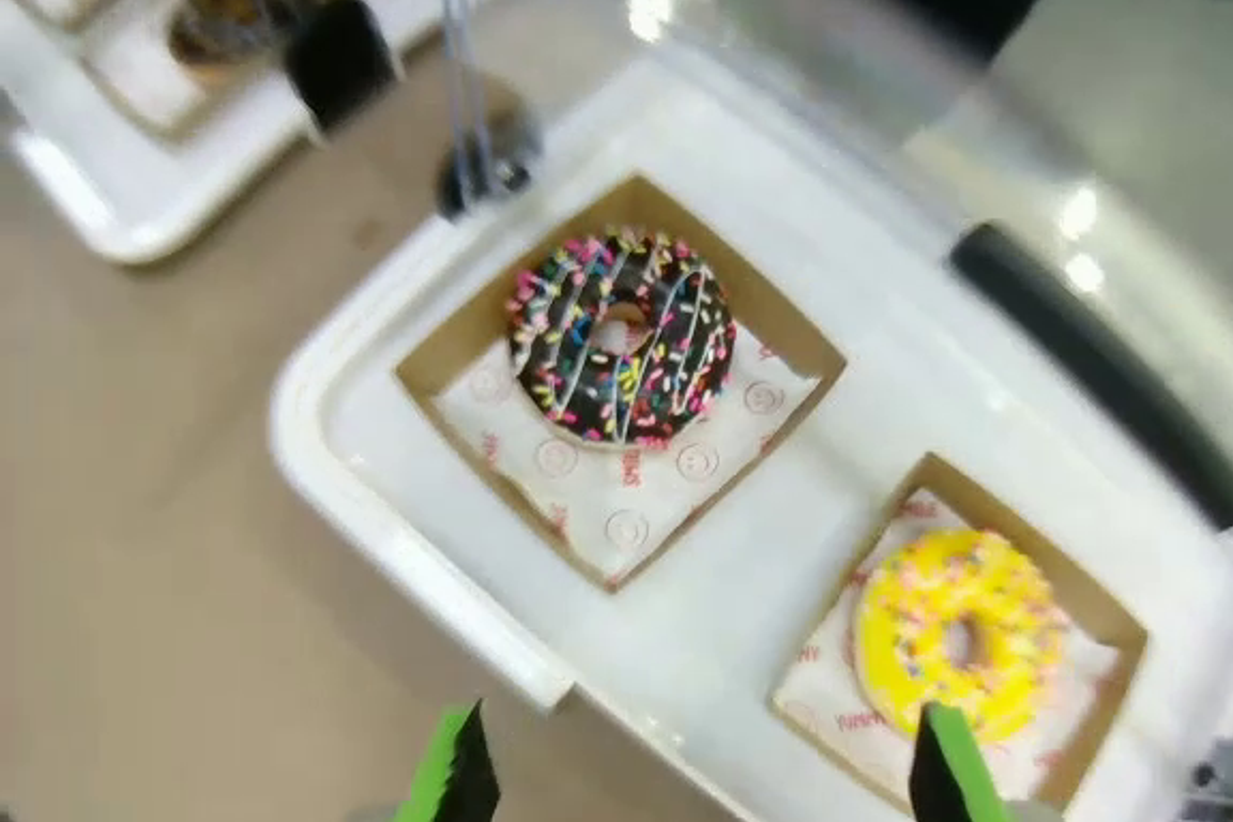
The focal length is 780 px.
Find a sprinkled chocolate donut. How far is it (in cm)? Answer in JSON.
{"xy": [630, 394], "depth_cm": 29.7}
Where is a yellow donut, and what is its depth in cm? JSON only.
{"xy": [957, 576], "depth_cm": 29.9}
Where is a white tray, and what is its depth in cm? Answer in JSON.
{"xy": [681, 653], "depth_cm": 31.3}
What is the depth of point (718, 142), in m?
0.365
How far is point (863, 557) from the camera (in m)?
0.319
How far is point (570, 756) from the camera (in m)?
0.307
